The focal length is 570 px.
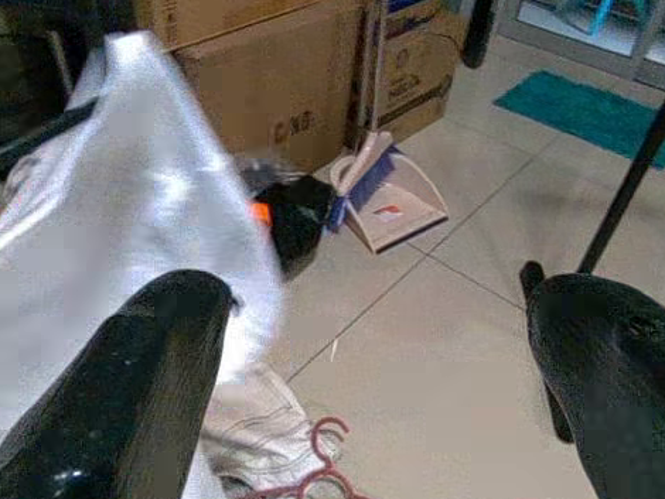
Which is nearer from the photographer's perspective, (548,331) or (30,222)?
(548,331)

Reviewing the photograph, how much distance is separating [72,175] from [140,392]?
0.218 meters

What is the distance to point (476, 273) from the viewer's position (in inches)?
46.38

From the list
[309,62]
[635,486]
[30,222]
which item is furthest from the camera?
[309,62]

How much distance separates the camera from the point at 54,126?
0.825 feet

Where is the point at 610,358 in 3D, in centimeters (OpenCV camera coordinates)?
(3.8, 1.5, 7.7)

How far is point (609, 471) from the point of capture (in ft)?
0.263

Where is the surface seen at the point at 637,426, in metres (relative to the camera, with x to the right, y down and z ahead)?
(0.039, 0.022, 0.072)

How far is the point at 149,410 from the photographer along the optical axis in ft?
0.214

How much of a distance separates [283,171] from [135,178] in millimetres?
900

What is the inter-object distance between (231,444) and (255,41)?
67.4 cm

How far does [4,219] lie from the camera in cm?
24.4

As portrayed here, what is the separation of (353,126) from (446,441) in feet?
2.574

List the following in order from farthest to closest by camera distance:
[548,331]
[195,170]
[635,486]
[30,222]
[195,170] > [30,222] > [548,331] > [635,486]

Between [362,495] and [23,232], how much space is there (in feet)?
2.349

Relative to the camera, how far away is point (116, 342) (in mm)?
69

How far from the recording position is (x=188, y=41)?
3.104 feet

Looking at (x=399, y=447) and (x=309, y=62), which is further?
(x=309, y=62)

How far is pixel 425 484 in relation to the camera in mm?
850

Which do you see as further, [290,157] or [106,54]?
[290,157]

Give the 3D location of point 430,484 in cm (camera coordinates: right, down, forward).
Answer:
(14.6, 35.0, 85.0)

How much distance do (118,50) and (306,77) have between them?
3.104 ft

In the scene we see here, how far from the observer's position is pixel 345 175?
122.2cm
